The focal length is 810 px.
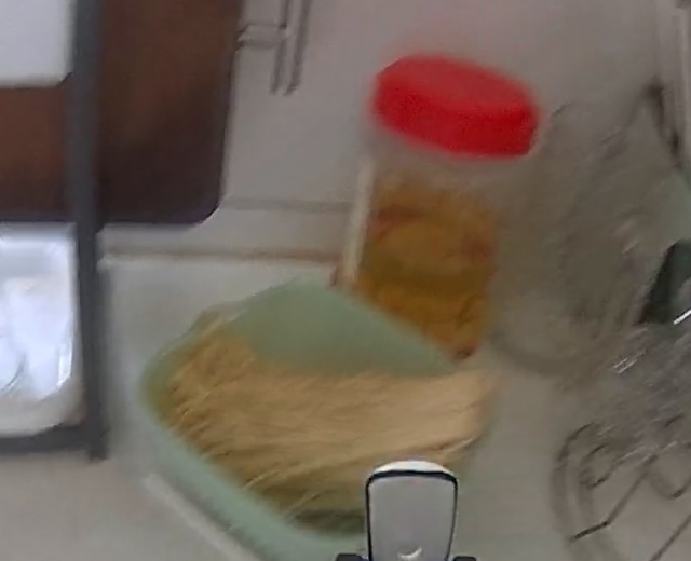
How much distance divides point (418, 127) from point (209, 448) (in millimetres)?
189

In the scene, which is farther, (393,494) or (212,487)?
(212,487)

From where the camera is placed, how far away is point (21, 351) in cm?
40.8

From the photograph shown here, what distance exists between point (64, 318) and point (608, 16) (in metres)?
0.37

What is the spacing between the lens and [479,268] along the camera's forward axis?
0.45m

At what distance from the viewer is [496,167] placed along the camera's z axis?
417mm

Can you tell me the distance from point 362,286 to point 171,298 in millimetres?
124

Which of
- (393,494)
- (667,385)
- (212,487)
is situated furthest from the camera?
(667,385)

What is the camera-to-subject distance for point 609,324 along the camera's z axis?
43.2cm

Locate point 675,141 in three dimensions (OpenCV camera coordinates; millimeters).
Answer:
(190, -86, 443)

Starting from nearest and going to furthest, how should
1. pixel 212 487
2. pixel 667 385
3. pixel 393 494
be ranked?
pixel 393 494 < pixel 212 487 < pixel 667 385

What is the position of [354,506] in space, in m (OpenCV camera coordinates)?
(0.003, 0.091, 0.321)

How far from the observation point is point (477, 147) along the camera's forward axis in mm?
405

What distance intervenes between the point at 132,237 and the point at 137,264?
1.8 cm

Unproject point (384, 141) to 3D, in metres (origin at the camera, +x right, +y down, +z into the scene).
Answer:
(0.020, -0.073, 0.419)

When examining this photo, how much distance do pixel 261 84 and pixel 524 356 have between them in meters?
0.23

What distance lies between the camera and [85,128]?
0.28 m

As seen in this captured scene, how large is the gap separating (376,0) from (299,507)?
28.3 centimetres

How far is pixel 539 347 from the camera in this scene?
0.49 meters

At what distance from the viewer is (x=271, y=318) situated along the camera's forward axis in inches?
16.08

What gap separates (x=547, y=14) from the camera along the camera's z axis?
0.47 m

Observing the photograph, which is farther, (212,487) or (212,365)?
(212,365)
